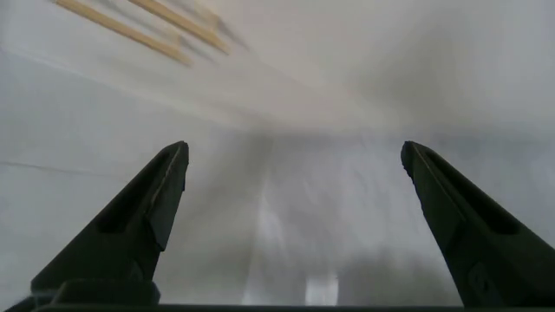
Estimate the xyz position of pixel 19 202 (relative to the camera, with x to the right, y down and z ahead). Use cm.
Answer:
(-50.6, 9.3, 56.4)

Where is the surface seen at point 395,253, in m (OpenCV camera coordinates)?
(0.288, 0.233, 0.673)

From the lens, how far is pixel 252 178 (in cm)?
93.7

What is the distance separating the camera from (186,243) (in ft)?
2.618

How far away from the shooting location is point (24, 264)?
57.6 centimetres

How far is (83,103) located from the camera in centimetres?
61.0

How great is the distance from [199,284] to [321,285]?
35.2 centimetres

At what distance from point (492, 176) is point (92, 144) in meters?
0.855

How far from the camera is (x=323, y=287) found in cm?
78.7

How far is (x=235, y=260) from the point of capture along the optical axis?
913mm

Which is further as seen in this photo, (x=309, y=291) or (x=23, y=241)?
(x=309, y=291)

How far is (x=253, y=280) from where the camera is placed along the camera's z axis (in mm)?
961

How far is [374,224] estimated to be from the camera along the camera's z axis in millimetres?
728

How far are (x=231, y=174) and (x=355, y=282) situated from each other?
0.458 m

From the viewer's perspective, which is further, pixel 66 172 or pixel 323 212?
pixel 323 212

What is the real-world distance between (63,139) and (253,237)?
0.606 m

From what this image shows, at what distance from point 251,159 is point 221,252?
0.993ft

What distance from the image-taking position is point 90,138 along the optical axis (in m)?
0.626

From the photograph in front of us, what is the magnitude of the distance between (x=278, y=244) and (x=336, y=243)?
21.7cm

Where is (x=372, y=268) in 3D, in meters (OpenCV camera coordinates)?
(0.243, 0.281, 0.706)
